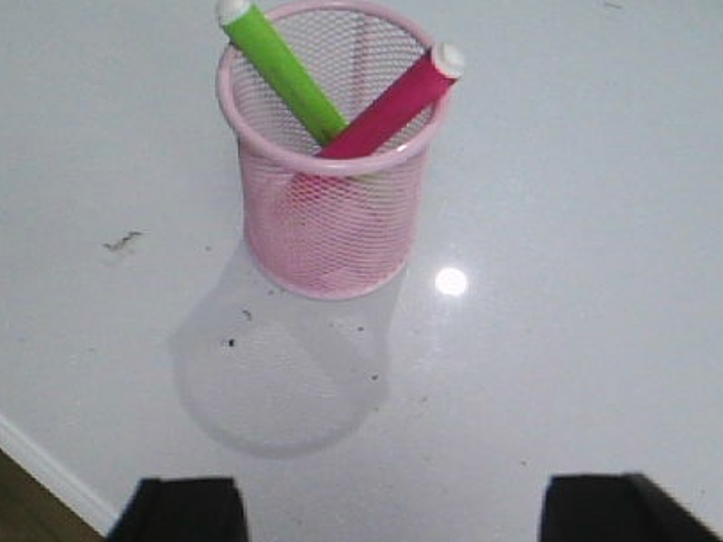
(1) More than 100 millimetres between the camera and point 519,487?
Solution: yes
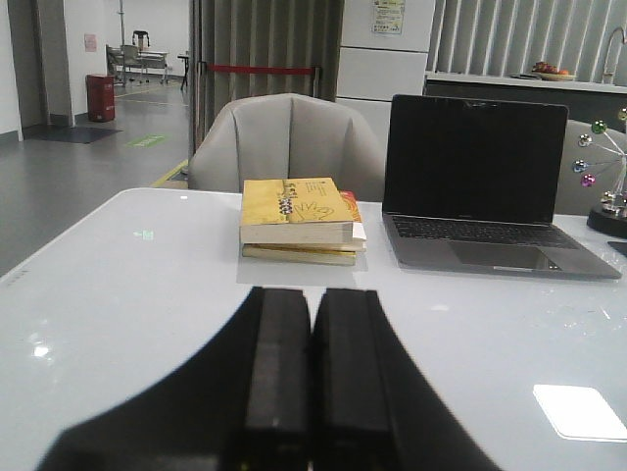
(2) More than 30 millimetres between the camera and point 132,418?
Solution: yes
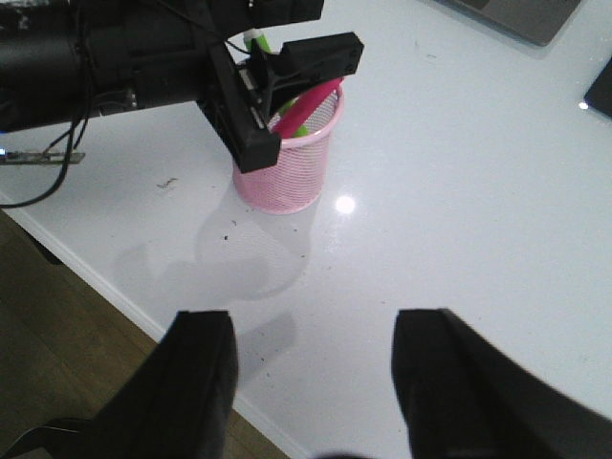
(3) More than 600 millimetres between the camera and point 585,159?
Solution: no
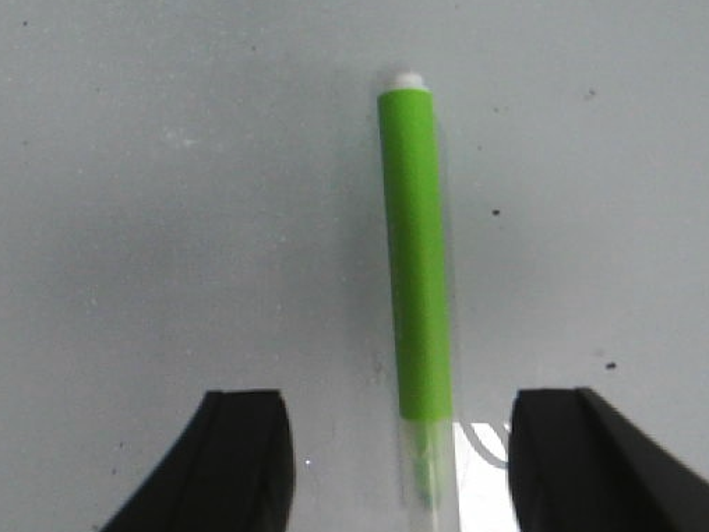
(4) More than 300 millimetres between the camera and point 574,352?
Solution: no
